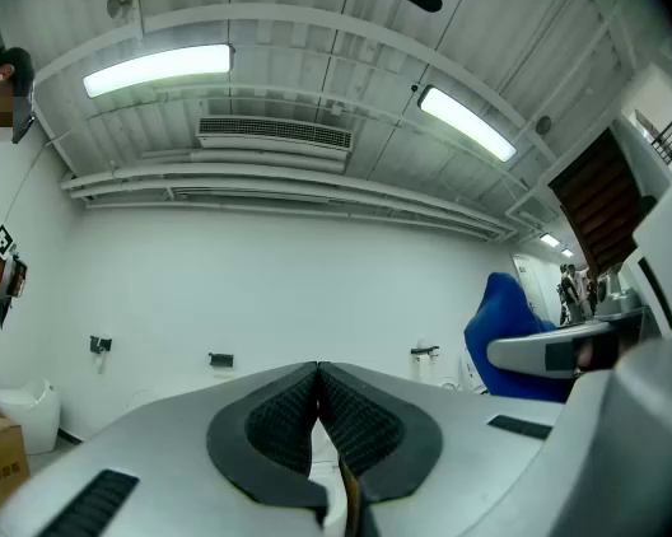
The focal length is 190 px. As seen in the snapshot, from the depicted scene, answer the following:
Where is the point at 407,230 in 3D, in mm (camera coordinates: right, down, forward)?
(994, -515, 2566)

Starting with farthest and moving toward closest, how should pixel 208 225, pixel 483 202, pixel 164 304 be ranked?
pixel 483 202 → pixel 208 225 → pixel 164 304

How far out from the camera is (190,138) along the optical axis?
1.43m

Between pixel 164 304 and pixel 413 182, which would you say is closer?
pixel 164 304

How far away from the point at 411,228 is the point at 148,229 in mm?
3320

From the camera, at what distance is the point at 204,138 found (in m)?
1.25

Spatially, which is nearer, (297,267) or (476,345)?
(476,345)

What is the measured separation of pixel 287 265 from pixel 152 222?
1683mm

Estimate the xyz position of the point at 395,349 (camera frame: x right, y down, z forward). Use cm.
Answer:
(58.7, 78.5, 176.9)

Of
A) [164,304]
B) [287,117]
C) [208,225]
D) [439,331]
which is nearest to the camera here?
[164,304]

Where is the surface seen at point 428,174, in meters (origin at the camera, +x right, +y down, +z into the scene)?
(1.229, -1.220, 2.285)

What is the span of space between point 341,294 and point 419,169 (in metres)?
1.84

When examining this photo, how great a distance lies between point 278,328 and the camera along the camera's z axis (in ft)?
5.07

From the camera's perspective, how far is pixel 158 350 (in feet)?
3.73

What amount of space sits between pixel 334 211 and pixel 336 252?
1.645 ft

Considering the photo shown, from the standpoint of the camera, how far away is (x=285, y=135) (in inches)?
55.47

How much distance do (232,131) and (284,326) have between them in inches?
68.75

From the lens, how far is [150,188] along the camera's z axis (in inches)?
65.31

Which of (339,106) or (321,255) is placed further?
(321,255)

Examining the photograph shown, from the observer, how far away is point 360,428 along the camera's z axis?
0.07m

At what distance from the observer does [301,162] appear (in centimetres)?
164.7

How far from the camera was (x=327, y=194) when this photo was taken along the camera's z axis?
191.9 cm

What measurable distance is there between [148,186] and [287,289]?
186.3 cm
